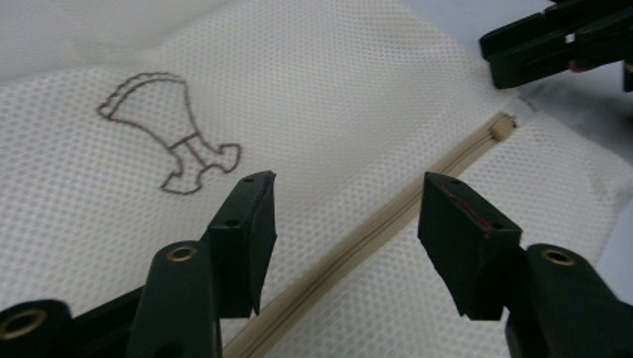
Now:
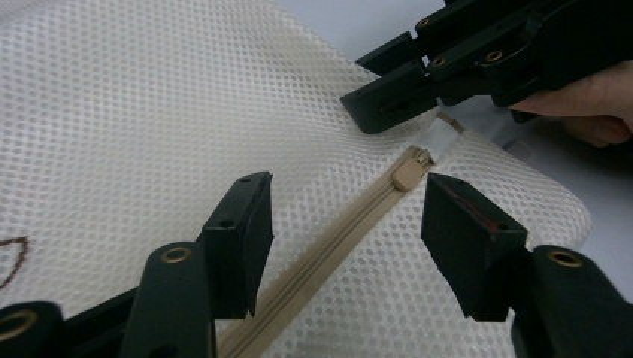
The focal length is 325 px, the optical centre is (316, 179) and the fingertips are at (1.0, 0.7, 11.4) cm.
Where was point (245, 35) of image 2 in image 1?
[365, 22]
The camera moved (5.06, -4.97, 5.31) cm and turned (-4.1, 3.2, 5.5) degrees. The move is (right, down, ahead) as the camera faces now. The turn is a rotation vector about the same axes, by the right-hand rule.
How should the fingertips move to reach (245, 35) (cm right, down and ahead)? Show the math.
In image 1: (365, 22)
Lens distortion: small
Corrected for the turn = (365, 22) rotated by (4.1, -3.2, -5.5) degrees = (331, -10)
Shift in x = 331 − 245 = 86 px
Pixels from centre = 331 − 316 = 15 px
Depth = (focal length × move right − pixels from centre × move ahead) / shift = (325 × 5.06 − 15 × 5.31) / 86 = (1644.5 − 79.65) / 86 = 1564.85 / 86 = 18.2 cm
Right of the camera = (x − centre x) × depth / focal length = (245 − 316) × 18.2 / 325 = -4.0 cm
Down from the camera = (y − centre y) × depth / focal length = (35 − 179) × 18.2 / 325 = -8.1 cm
Offset = (right, down, depth) − fingertips = (-4.0, -8.1, 18.2) − (1.0, 0.7, 11.4) = (-5.0, -8.8, 6.8) cm
Is that point where the fingertips would close? no
